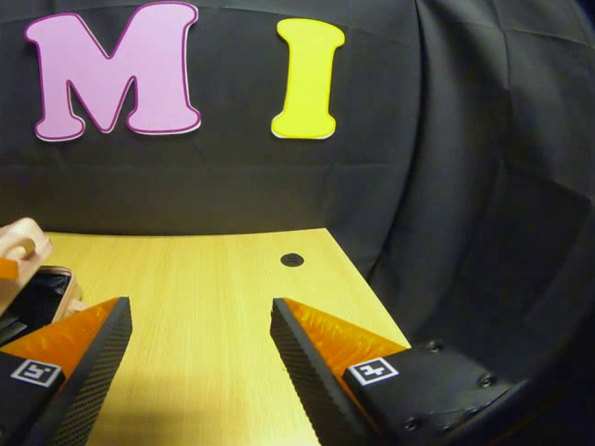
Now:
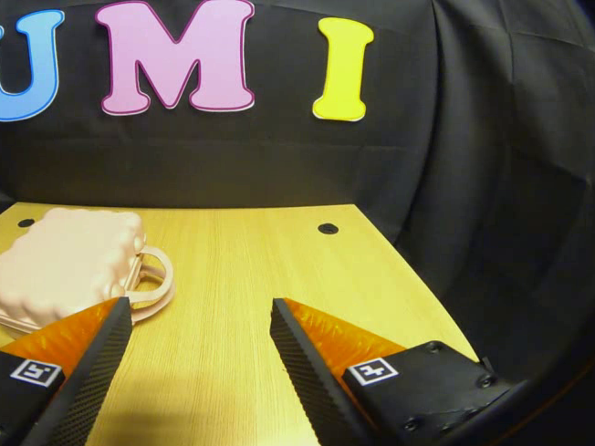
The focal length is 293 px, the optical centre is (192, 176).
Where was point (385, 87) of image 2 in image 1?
[359, 97]
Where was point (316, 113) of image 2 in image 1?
[275, 131]
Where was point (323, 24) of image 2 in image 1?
[283, 26]
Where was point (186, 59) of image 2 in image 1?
[121, 76]
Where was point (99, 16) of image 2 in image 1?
[28, 33]
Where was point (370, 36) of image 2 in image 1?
[341, 39]
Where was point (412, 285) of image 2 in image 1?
[383, 327]
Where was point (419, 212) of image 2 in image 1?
[400, 234]
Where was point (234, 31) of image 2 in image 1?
[174, 41]
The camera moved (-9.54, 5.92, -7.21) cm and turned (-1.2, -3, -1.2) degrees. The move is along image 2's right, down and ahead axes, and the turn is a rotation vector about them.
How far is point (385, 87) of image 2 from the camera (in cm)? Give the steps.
Same point in image 1: (359, 97)
Lens distortion: too large to triangulate
Depth ≈ 64.4 cm
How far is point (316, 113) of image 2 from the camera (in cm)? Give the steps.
Same point in image 1: (275, 131)
Lens distortion: too large to triangulate
Depth ≈ 68.7 cm
